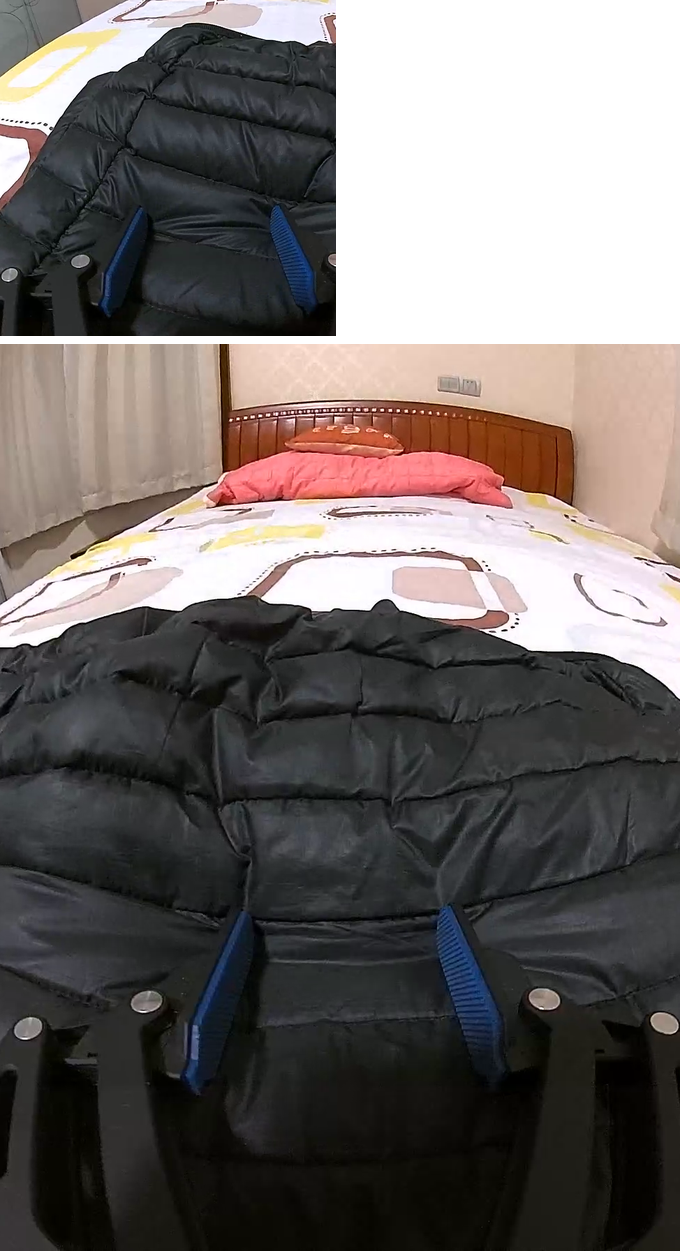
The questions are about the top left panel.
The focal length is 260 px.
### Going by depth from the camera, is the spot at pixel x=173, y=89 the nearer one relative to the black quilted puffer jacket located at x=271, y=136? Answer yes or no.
No.

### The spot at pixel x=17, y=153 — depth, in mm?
It's roughly 204 mm from the lens.

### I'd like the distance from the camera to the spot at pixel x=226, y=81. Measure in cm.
About 13.4 cm.

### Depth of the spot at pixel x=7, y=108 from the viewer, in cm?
About 27.5 cm from the camera.

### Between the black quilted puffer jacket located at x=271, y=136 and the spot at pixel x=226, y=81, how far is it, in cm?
Around 4.2 cm, point to point.

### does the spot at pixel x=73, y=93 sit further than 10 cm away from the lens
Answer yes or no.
Yes.

